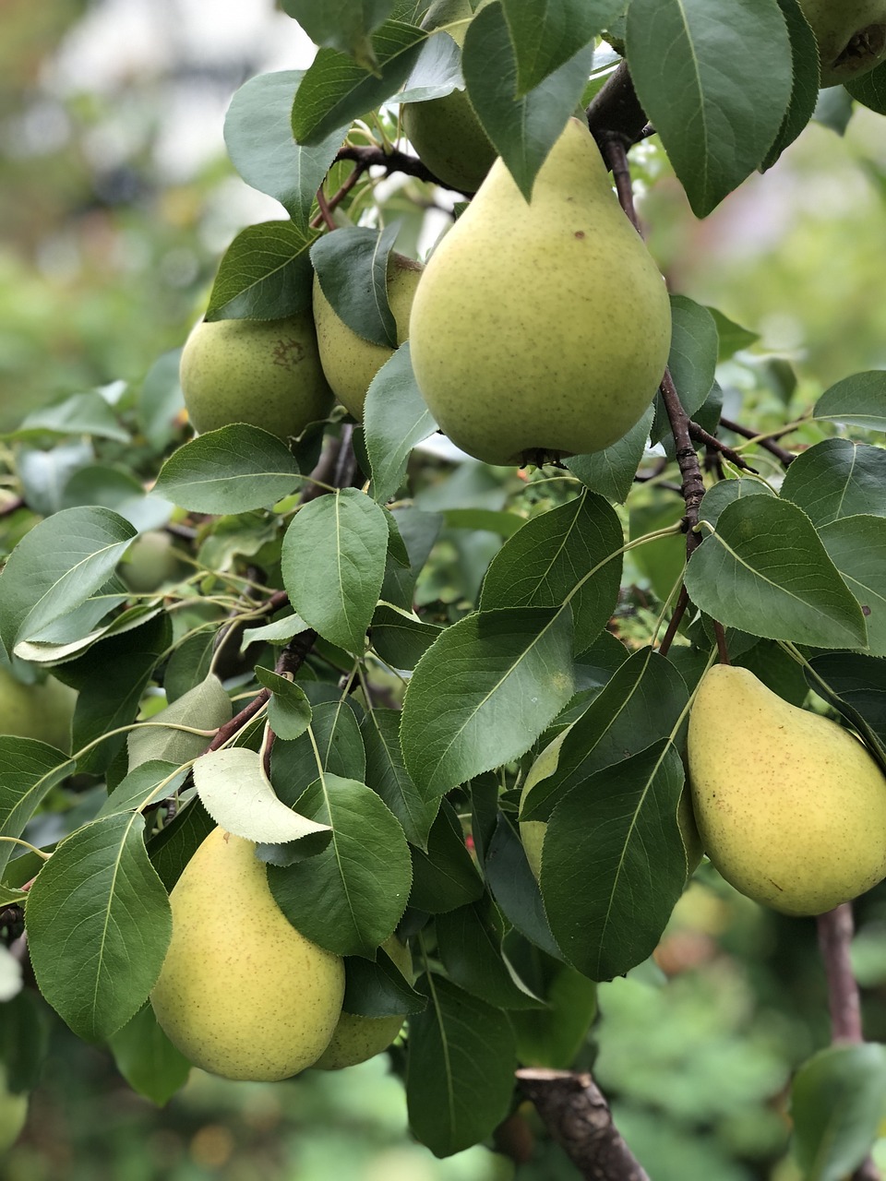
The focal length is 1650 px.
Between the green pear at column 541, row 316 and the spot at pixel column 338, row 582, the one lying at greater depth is the spot at pixel column 338, row 582.
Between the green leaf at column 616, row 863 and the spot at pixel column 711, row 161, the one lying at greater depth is the green leaf at column 616, row 863.
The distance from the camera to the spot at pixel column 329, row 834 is 53.3 cm.
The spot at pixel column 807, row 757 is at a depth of 50.6 cm.
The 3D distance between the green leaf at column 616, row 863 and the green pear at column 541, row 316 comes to 17.4 cm.
